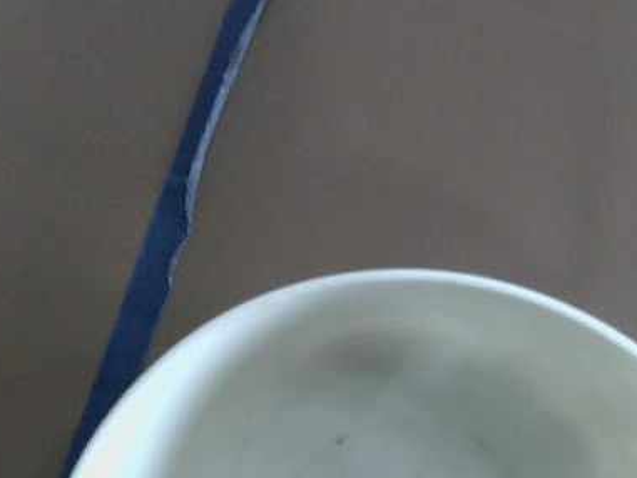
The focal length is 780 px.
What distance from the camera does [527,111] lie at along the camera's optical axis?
0.571 ft

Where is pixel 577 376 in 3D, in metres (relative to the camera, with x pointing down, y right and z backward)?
(0.027, 0.051, -0.153)

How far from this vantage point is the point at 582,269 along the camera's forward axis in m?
0.17

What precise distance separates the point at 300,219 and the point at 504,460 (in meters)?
0.07

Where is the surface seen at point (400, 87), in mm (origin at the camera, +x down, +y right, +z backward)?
(-35, 19, -179)

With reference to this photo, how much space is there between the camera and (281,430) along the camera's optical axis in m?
0.17

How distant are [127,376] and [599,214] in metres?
0.11

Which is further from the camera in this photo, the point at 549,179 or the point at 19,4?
the point at 19,4

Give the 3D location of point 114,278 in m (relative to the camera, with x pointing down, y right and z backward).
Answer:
(0.009, -0.048, -0.183)

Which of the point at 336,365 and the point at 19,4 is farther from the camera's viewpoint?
the point at 19,4

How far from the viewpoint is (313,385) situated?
166 millimetres

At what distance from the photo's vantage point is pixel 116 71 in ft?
0.62

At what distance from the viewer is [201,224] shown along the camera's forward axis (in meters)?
0.18

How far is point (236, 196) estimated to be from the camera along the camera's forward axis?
0.18 meters

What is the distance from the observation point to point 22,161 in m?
0.19

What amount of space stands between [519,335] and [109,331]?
0.305ft

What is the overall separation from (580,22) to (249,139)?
80 millimetres

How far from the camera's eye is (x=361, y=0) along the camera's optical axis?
182 mm

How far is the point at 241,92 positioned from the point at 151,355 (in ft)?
0.21

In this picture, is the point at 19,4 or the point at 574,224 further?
the point at 19,4

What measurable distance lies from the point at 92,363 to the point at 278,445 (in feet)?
0.16
